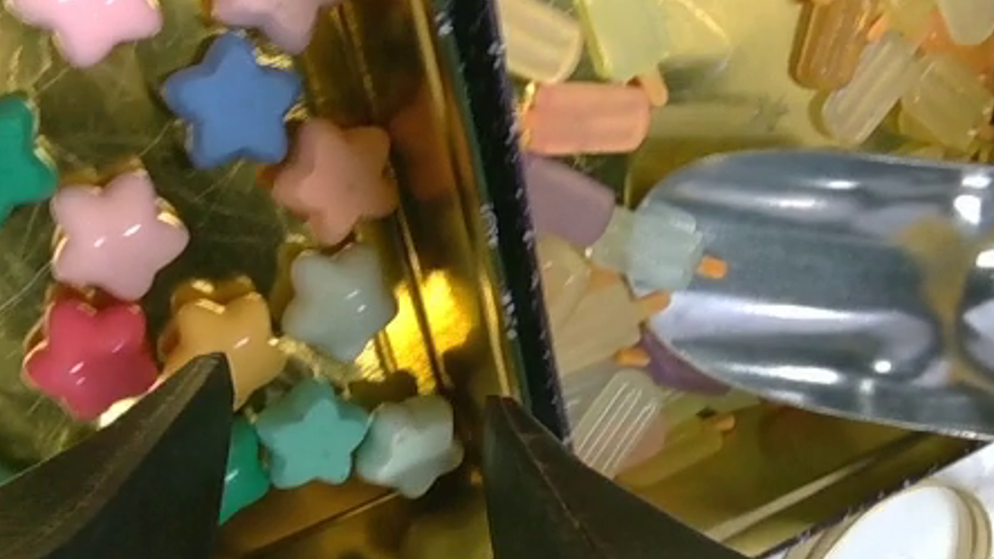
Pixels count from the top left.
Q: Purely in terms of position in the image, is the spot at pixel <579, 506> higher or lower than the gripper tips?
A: lower
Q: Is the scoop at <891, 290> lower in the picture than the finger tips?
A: no
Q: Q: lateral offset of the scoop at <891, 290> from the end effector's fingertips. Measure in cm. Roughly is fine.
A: 11 to the right
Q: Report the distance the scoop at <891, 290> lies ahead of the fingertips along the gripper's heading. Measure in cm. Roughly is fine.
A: 4
